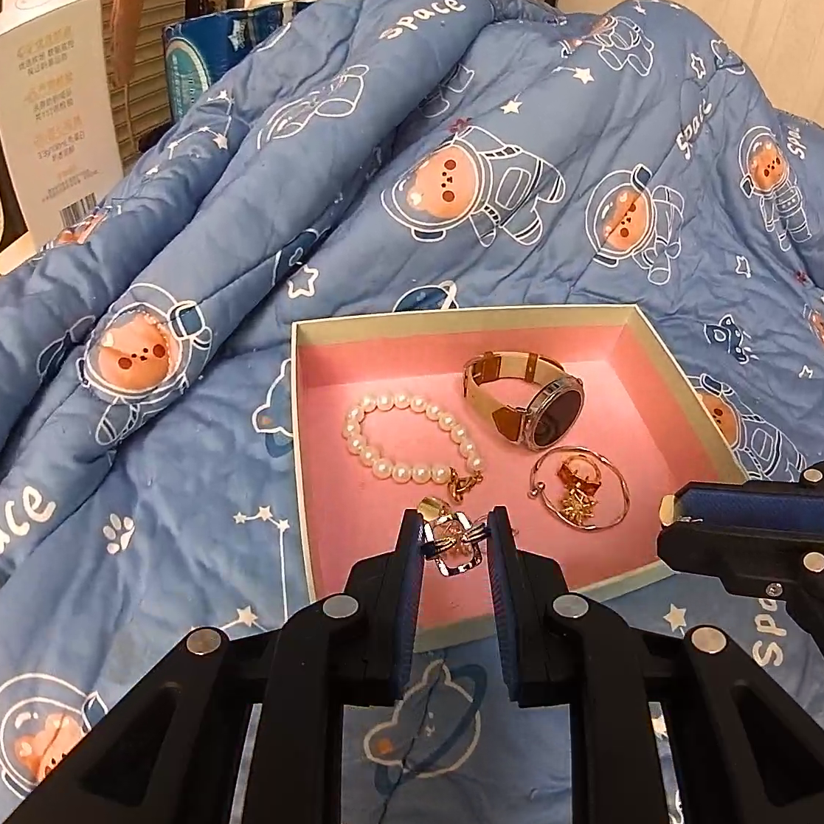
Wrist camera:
[request] Swinging the camera to the left, is the rose-gold watch lost from view earlier or later than the middle of the current shot?
[reply] earlier
[request] Pulling the rose-gold watch to centre it in the picture: is the leading edge its right or left side?
[reply] left
